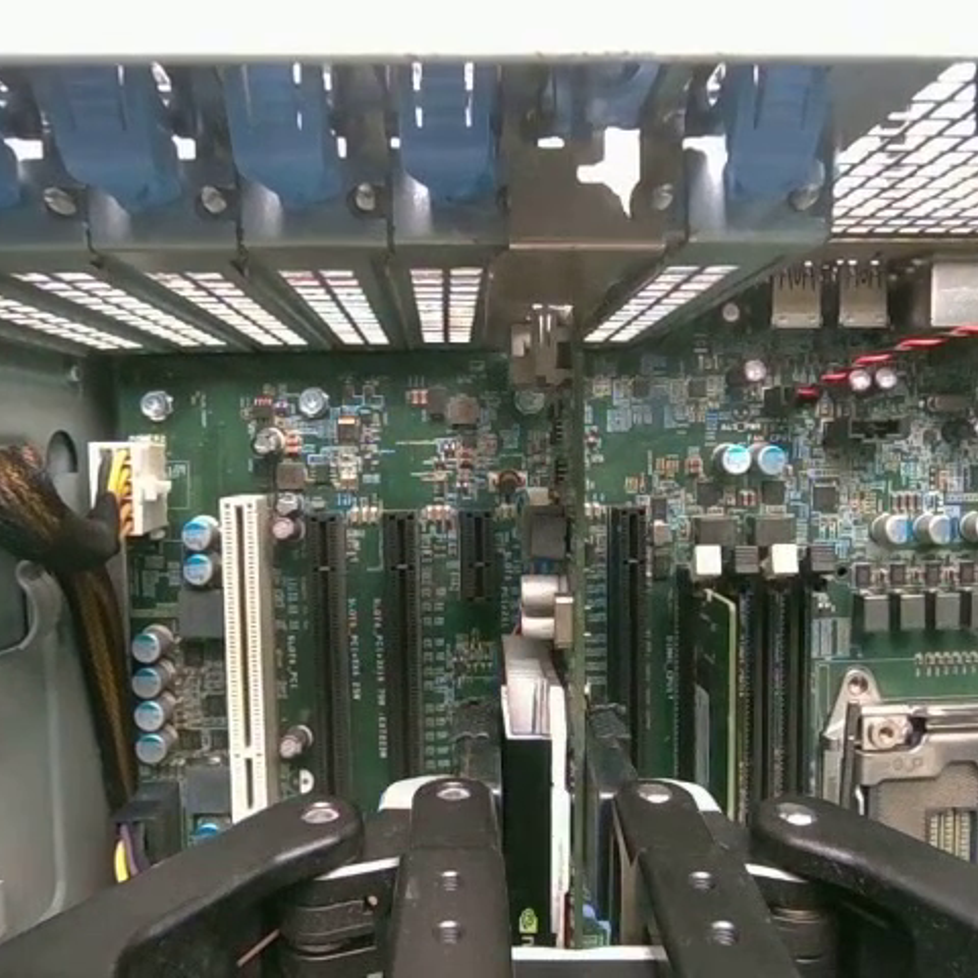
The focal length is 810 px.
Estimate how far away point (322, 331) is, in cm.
18.1
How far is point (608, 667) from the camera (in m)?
0.222
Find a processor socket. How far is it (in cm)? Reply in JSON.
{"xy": [952, 754], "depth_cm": 22.5}
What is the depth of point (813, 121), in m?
0.098
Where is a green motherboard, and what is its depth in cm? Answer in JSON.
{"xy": [414, 469], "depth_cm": 21.9}
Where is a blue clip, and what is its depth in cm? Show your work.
Position in the image: (280, 133)
Edge pixels: (232, 145), (328, 125)
Size in pixels = √((328 - 232)² + (145 - 125)²) = 98 px
Actual size ≈ 1.2 cm
Depth = focal length · actual size / size in pixels = 810 · 1.2 / 98 = 9.9 cm
